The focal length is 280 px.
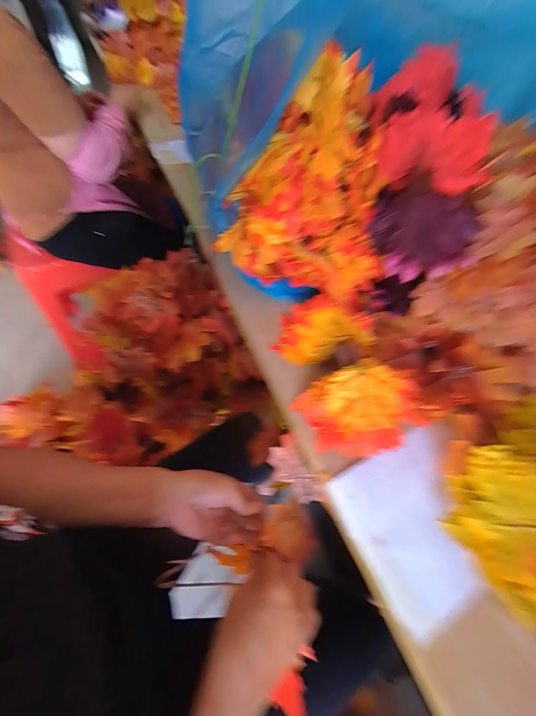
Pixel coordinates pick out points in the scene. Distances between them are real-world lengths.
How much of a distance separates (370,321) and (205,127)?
51.2 cm

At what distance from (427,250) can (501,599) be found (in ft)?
1.224

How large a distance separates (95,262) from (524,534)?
1116mm

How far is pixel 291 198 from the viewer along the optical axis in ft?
1.191

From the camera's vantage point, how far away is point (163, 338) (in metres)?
0.512

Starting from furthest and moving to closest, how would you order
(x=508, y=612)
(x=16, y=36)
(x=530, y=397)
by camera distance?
1. (x=16, y=36)
2. (x=530, y=397)
3. (x=508, y=612)

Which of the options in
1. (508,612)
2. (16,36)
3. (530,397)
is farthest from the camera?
(16,36)

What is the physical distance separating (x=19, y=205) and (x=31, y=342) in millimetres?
1085

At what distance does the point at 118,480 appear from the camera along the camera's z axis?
30.3 centimetres

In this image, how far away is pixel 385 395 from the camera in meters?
0.301

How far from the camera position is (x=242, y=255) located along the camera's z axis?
1.396 feet

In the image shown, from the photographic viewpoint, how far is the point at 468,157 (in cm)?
35.0

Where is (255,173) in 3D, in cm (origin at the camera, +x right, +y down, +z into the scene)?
(-1.5, -22.9, 34.8)

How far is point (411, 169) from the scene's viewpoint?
348mm

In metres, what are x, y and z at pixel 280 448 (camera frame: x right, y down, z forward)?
(0.016, 0.115, 0.356)

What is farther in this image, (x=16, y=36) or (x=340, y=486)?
(x=16, y=36)

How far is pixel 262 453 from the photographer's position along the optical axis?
46.8 centimetres

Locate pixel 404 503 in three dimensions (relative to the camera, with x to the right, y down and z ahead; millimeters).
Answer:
(140, 149, 289)

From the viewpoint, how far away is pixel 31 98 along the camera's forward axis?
0.614 metres

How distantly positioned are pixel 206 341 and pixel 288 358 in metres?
0.192

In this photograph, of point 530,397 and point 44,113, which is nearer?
point 530,397

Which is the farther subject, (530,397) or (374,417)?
(530,397)

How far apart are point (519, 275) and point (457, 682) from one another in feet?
1.316
